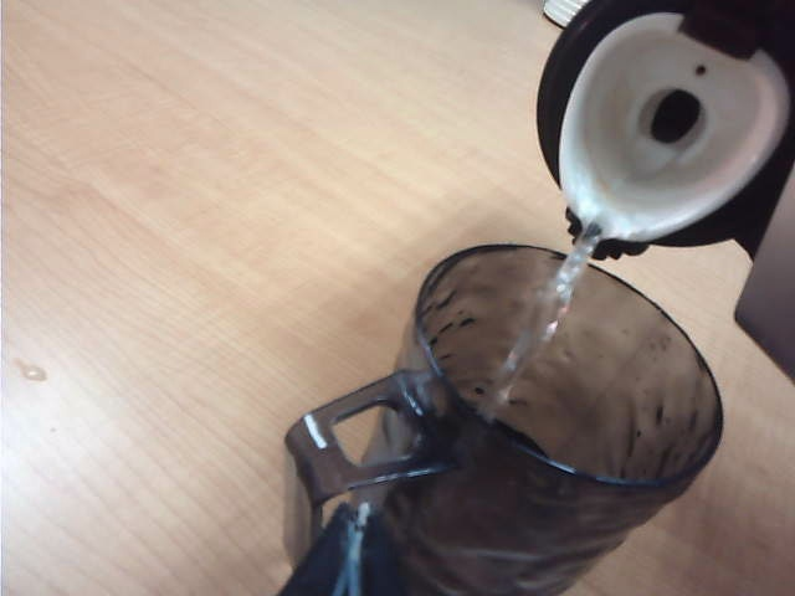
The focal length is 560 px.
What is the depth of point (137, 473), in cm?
18.2
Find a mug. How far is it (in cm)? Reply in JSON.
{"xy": [506, 503], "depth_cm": 11.6}
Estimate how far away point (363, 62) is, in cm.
50.0
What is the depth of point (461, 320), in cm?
17.4
